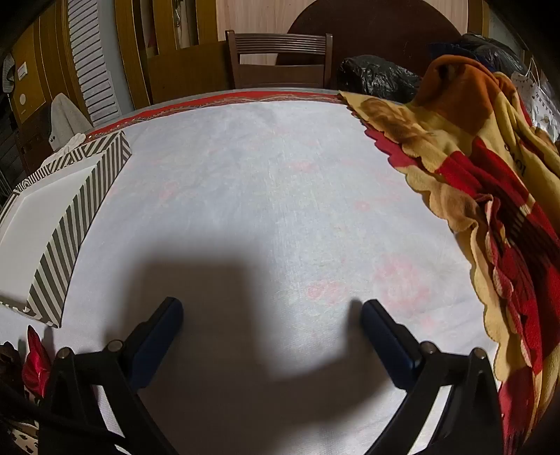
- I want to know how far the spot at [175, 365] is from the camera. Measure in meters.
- 0.094 m.
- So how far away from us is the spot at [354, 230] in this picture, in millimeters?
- 149 mm.
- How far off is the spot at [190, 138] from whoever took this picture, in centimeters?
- 23.6 cm.
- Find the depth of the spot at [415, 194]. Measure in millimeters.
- 177 mm.
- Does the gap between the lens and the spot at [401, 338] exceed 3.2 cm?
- Yep.
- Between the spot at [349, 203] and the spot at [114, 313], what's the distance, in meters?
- 0.194 m.
